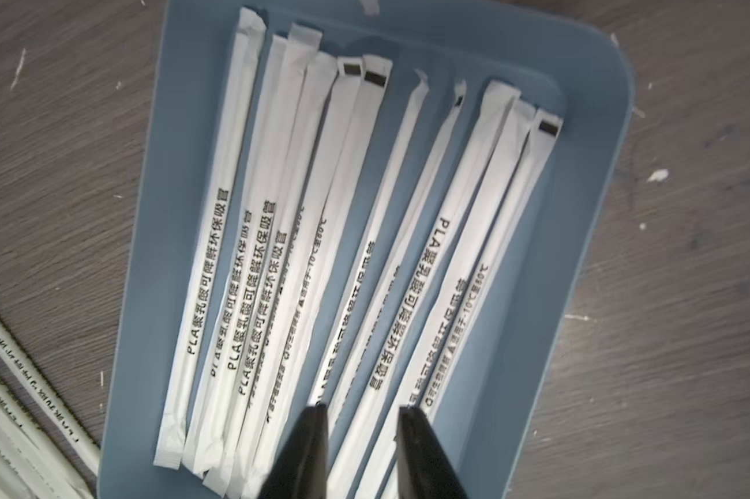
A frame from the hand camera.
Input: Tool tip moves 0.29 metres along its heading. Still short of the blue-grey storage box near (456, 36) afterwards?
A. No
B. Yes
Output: A.
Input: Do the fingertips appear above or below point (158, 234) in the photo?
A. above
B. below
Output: B.
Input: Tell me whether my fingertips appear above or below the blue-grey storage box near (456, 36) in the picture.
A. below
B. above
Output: A.
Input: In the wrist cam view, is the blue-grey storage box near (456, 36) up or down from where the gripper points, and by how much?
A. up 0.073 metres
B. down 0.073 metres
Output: A.
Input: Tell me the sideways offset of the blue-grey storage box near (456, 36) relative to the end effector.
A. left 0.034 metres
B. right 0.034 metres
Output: B.
